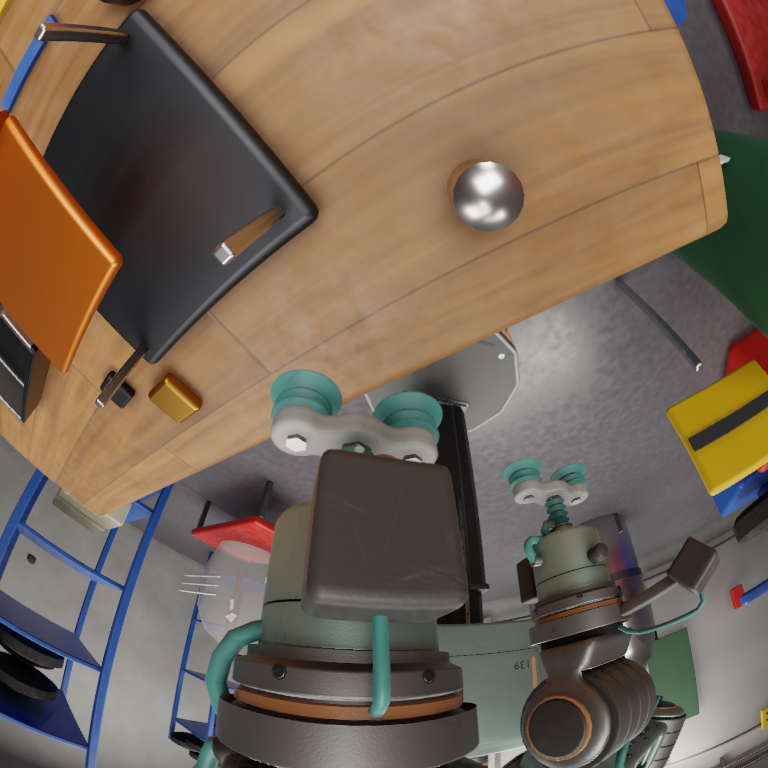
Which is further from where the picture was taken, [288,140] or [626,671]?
[288,140]

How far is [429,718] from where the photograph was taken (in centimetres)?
4.8

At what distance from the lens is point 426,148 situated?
0.211 meters

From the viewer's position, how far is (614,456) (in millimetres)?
1821

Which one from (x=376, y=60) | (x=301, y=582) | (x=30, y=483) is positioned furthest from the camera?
(x=30, y=483)

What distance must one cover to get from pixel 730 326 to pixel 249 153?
2165 mm

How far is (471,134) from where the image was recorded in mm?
200

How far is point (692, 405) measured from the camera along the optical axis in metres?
0.625

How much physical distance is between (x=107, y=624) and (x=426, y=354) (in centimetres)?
491.5

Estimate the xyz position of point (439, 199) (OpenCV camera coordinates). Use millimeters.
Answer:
(44, -145, 238)

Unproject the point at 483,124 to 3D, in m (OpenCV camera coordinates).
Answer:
(0.074, -0.194, 0.193)

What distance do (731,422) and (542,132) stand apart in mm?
850

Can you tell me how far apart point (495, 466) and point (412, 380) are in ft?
3.463

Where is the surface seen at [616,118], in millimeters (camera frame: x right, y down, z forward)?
(188, -215, 167)

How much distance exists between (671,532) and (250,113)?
5153mm

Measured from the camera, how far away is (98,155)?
0.575ft

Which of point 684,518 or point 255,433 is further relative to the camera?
point 684,518

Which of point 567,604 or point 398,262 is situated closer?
point 567,604

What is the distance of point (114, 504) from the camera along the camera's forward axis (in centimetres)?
72.7

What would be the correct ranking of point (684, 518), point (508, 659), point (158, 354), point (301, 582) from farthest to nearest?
point (684, 518) → point (508, 659) → point (158, 354) → point (301, 582)

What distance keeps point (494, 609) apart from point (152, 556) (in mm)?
5059

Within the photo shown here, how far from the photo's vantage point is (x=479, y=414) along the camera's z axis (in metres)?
1.239

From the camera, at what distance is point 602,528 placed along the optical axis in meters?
2.311
